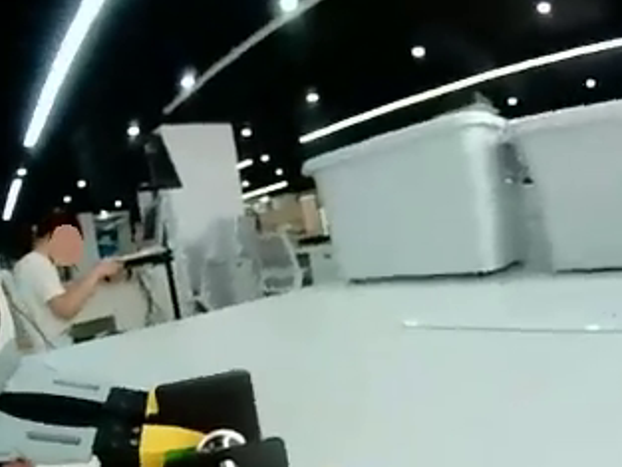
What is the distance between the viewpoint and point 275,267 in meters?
3.556

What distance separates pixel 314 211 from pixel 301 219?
17.5cm

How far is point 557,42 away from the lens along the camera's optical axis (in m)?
3.963

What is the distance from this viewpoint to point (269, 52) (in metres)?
4.200

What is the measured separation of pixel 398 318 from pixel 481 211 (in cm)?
29.8

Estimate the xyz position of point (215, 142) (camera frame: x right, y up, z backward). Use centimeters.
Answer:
(-111.4, 111.0, -486.7)

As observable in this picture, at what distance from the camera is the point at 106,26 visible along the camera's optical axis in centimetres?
304.7

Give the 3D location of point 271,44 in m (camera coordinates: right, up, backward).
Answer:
(-0.359, 1.971, -4.052)

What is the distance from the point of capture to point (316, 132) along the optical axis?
5.156 meters

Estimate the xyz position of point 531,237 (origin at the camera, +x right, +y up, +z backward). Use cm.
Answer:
(43.4, 0.2, -74.5)

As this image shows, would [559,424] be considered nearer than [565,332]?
Yes

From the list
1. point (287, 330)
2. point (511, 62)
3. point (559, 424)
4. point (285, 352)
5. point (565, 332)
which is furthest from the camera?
point (511, 62)

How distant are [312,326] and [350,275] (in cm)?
39.6

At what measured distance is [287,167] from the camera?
204.98 inches

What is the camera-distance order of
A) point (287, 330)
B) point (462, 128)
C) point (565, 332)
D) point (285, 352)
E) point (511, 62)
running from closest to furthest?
point (565, 332) < point (285, 352) < point (287, 330) < point (462, 128) < point (511, 62)

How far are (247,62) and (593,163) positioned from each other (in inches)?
169.37

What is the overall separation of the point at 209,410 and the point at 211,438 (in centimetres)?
3.4

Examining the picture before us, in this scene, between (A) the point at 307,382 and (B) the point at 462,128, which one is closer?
(A) the point at 307,382

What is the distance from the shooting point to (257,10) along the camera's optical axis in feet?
11.011

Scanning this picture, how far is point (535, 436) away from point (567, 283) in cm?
43.3

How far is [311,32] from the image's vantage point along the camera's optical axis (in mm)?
3942

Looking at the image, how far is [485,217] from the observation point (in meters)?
0.685

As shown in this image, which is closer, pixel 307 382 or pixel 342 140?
pixel 307 382
